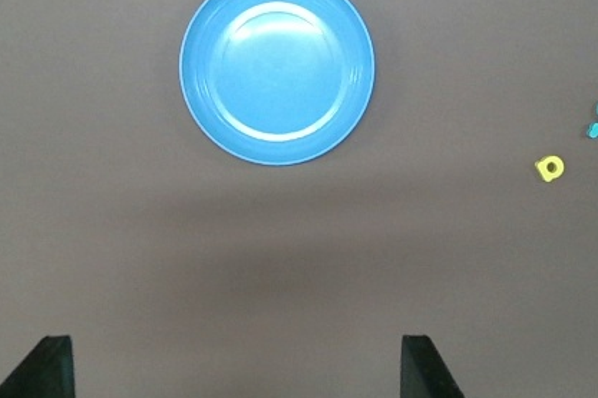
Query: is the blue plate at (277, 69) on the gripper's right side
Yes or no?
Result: Yes.
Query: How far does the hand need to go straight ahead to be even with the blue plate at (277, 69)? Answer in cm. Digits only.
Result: 42.8
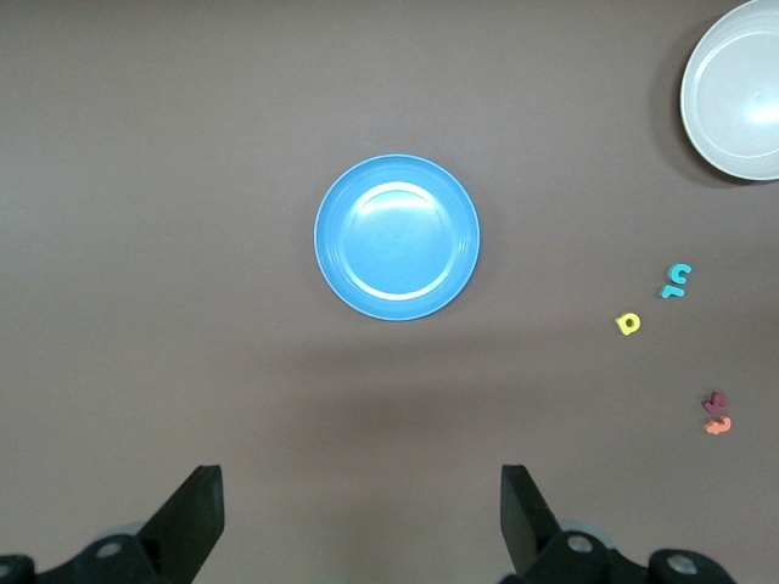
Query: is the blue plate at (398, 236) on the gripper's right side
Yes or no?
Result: Yes.
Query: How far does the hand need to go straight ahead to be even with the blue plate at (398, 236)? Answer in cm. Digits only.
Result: 42.8
